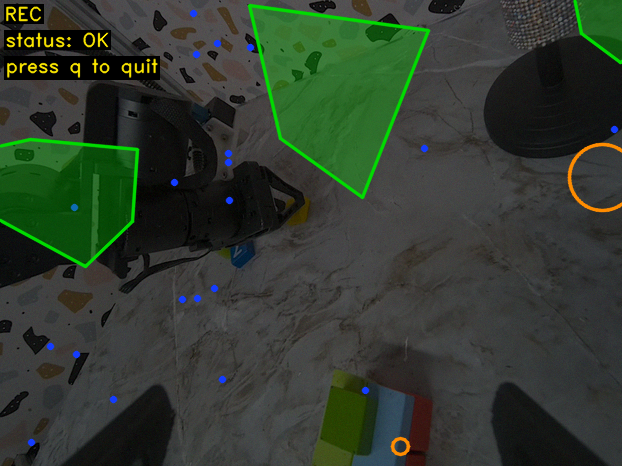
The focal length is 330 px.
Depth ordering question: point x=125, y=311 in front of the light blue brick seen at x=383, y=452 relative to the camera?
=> No
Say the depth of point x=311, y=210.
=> 41.7 cm
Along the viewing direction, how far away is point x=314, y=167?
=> 45.4 cm
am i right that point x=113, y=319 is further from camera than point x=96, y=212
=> Yes
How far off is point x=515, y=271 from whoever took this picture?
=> 23.5 cm
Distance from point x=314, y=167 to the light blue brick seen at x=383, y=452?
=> 32.9 cm
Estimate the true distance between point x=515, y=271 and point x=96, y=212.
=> 33.0 cm
